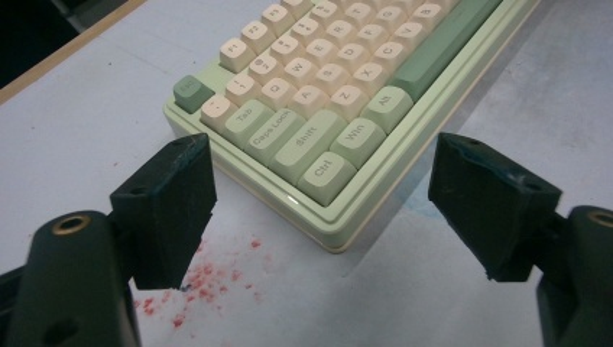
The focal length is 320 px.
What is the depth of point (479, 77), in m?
0.17
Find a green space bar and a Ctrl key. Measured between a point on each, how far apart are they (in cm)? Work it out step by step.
Green space bar: pixel (431, 58), depth ≈ 16.0 cm
Ctrl key: pixel (330, 172), depth ≈ 13.7 cm
Difference in the image plane ≈ 7.9 cm
Depth difference = 16.0 - 13.7 = 2.3 cm
Straight-line distance = √(difference in the image plane² + depth difference²) = √(7.9² + 2.3²) = 8.2 cm
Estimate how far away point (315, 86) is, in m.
0.17
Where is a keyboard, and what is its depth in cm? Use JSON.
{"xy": [330, 90], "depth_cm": 16.6}
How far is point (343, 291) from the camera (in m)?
0.14
